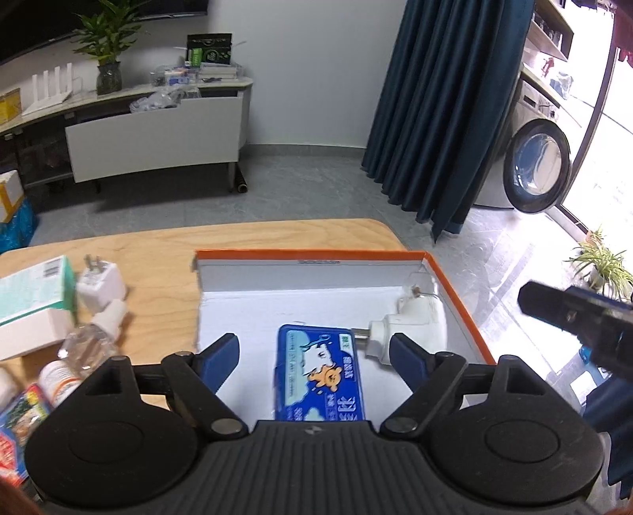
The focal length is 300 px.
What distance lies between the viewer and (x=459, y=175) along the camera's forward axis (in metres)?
0.960

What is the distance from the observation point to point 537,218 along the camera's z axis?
5.711ft

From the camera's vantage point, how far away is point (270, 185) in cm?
124.0

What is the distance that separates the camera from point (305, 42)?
1074 mm

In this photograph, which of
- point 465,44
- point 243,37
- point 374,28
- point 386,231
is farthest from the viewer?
point 374,28

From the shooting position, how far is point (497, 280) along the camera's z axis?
1.044 m

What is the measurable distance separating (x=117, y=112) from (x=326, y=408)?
1.080 m

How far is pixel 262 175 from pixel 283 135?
302 mm

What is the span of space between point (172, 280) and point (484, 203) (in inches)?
68.49

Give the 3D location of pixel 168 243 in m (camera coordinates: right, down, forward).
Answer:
(-0.168, -0.031, 0.307)

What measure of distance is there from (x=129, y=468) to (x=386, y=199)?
1.405m

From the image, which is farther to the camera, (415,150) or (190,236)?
(415,150)

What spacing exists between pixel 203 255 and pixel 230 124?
788 mm

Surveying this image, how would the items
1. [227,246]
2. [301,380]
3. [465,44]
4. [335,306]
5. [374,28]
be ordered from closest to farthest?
[301,380]
[335,306]
[227,246]
[465,44]
[374,28]

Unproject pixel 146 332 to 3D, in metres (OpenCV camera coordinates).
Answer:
(-0.146, 0.054, 0.221)

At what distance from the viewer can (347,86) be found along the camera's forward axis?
1304 mm

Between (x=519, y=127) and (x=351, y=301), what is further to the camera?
(x=519, y=127)

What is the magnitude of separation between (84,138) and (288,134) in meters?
1.024

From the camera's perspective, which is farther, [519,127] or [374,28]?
[519,127]

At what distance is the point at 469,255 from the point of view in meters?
1.124

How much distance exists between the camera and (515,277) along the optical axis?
3.600 feet

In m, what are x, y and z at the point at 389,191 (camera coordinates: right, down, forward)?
(0.347, -0.370, 1.325)

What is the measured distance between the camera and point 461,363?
90 mm
